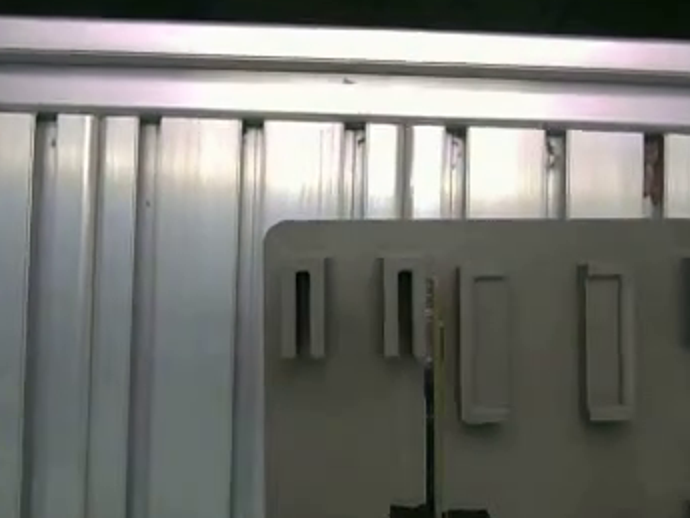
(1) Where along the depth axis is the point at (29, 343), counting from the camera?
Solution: Maybe 31.1 cm.
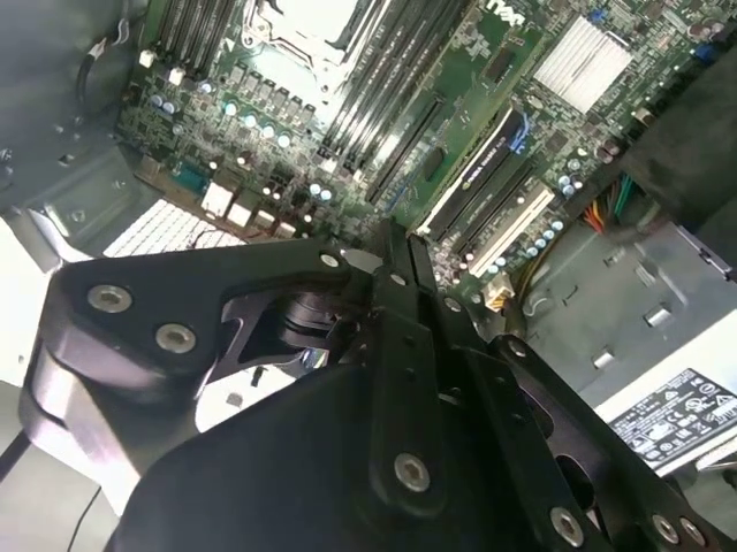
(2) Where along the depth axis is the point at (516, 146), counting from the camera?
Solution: Maybe 30.4 cm.
